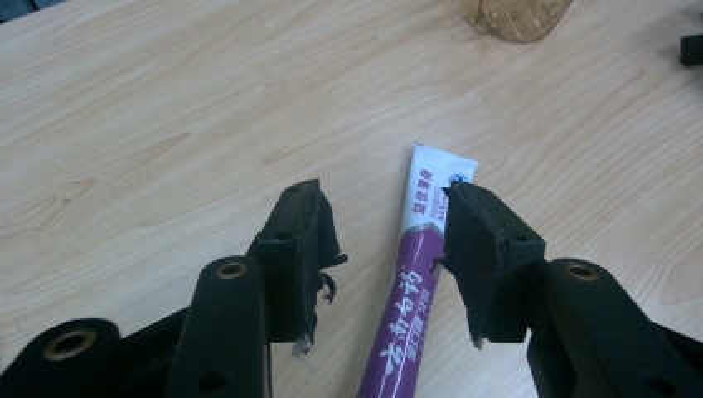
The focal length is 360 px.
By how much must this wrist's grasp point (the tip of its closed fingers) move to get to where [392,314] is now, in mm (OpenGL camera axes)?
(12, -53, -76)

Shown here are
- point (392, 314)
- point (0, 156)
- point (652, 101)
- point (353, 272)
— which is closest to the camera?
point (392, 314)

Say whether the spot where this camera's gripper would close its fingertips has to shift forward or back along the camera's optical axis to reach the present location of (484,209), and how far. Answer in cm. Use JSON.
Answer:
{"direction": "back", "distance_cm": 2.8}

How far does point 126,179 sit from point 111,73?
0.10 metres

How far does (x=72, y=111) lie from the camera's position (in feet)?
0.90

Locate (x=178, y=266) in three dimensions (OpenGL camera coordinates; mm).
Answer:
(-110, -42, -227)

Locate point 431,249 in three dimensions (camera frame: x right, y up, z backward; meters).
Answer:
(0.046, -0.029, -0.208)

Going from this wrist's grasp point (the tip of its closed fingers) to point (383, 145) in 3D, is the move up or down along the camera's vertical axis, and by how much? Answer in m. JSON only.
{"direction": "up", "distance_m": 0.048}

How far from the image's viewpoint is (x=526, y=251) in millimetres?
72

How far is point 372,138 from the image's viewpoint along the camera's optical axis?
0.27 metres

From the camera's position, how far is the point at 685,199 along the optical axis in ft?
0.82

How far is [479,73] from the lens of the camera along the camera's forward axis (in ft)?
0.97

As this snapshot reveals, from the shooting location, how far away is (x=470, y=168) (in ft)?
0.81

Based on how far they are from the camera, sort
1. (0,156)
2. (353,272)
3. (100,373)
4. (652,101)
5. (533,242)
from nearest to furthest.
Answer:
1. (100,373)
2. (533,242)
3. (353,272)
4. (0,156)
5. (652,101)

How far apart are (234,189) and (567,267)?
0.22m

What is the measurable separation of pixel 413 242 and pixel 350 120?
0.11 meters

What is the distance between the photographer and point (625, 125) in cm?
27.8

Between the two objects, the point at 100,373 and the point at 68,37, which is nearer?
the point at 100,373

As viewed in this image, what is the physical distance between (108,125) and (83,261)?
0.347ft

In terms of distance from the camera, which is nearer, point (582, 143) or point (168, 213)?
point (168, 213)

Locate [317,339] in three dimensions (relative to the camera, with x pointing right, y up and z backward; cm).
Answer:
(-2.0, -8.2, -21.0)

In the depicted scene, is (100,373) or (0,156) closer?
(100,373)

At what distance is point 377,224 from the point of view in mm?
240

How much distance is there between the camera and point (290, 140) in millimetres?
267

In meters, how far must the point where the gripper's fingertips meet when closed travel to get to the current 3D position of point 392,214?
0.13

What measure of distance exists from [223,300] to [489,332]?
0.06 m

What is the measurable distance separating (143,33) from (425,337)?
0.33 m
